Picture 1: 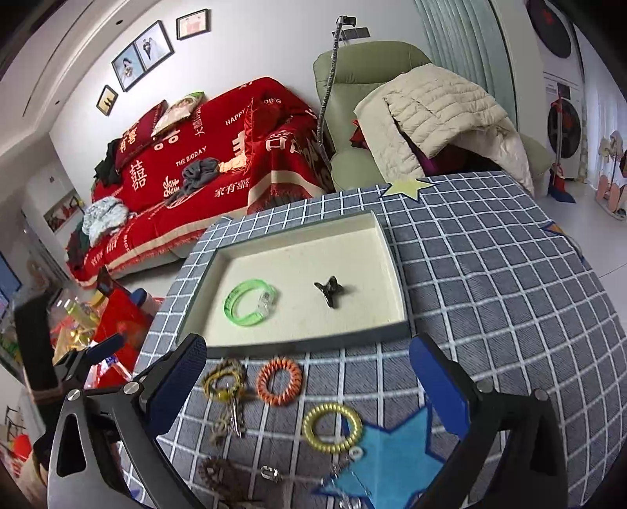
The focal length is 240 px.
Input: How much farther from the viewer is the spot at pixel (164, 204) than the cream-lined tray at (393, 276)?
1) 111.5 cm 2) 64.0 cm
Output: 1
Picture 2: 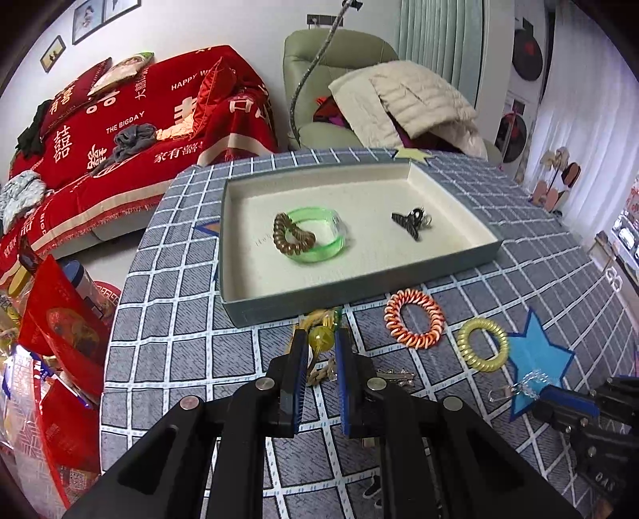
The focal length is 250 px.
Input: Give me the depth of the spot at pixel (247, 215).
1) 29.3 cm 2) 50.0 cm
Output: 1
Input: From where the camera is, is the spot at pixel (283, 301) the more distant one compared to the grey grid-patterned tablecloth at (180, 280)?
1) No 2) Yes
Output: 1
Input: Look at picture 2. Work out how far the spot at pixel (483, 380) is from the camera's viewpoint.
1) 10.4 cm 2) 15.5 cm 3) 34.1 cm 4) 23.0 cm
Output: 2
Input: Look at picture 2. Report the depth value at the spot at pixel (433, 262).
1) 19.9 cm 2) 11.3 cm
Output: 1
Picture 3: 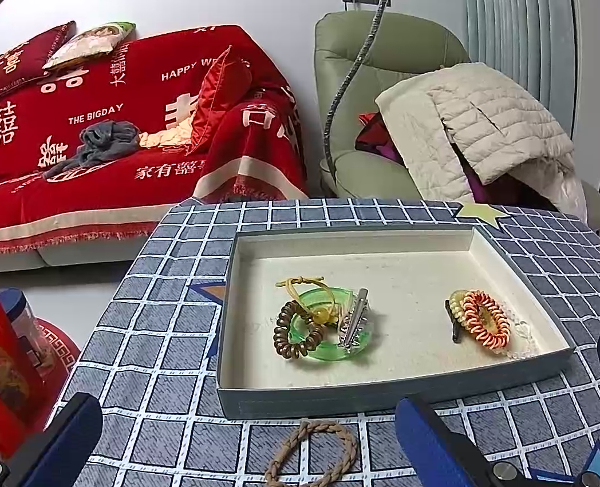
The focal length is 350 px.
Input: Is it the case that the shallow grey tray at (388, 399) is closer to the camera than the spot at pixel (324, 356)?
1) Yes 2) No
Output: 1
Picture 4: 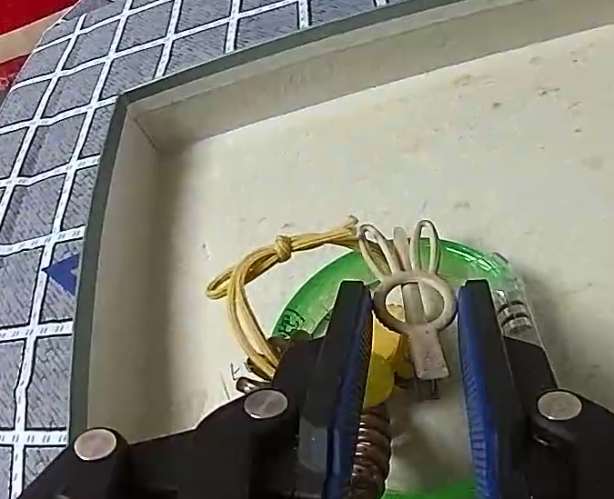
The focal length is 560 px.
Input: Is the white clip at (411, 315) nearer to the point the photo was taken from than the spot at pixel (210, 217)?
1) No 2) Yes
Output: 2
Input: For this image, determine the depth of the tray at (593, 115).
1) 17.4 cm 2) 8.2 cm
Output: 1
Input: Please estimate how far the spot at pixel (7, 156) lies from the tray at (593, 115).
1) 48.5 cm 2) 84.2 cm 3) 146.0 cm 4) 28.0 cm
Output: 4
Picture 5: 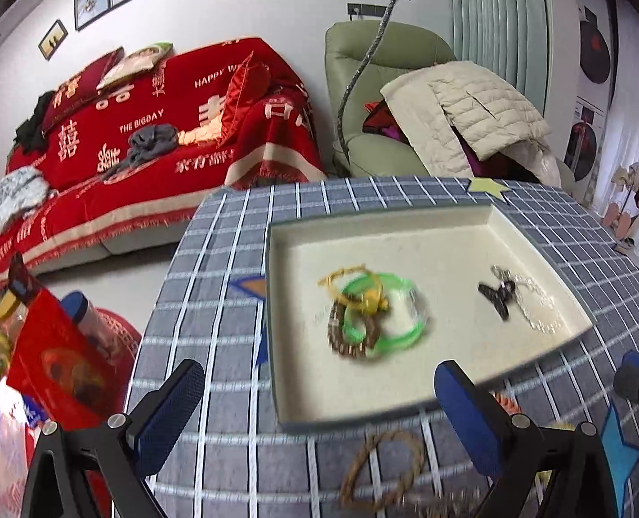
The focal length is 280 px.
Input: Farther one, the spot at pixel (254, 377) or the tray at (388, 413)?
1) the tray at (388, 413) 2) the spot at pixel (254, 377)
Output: 2
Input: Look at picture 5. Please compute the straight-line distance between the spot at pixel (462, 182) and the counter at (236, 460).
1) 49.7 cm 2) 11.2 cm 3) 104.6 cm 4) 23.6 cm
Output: 1
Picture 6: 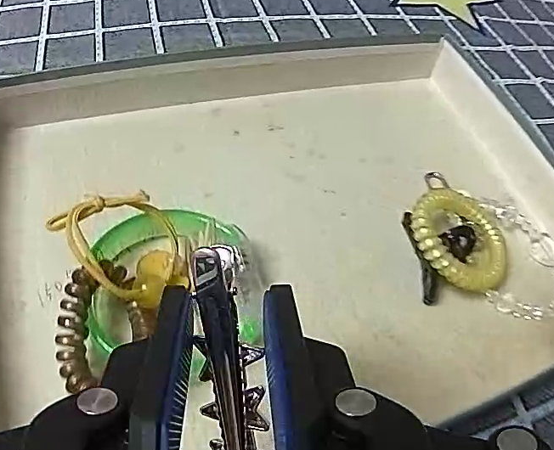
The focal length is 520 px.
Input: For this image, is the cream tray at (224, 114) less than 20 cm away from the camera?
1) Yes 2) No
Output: 2
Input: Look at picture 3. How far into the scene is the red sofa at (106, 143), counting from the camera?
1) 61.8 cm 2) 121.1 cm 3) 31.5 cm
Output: 2
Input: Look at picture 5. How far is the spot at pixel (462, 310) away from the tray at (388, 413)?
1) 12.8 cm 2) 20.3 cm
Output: 1
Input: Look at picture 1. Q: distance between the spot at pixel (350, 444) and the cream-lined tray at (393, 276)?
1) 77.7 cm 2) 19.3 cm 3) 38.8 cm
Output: 2
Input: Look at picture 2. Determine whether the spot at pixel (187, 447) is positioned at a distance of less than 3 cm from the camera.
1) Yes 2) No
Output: 2
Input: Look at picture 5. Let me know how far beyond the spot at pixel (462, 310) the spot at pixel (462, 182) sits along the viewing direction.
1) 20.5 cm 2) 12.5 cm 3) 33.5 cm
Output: 1
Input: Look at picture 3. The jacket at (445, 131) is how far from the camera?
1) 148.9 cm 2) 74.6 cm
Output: 2
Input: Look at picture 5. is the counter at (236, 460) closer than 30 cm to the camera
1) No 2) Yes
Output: 2
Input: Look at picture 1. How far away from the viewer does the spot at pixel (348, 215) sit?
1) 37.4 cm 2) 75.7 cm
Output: 1
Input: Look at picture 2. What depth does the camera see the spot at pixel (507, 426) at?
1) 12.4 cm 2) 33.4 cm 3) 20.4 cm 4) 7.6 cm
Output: 1
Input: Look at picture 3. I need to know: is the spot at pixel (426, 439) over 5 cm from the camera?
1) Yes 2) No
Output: 1
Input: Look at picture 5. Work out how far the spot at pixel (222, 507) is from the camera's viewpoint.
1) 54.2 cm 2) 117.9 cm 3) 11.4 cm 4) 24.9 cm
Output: 3
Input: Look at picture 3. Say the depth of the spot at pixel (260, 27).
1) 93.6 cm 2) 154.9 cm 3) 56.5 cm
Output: 2
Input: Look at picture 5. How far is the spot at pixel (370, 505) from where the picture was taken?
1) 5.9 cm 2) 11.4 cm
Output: 2
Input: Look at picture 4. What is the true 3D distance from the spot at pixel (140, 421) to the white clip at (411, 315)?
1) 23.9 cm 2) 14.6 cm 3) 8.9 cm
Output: 3
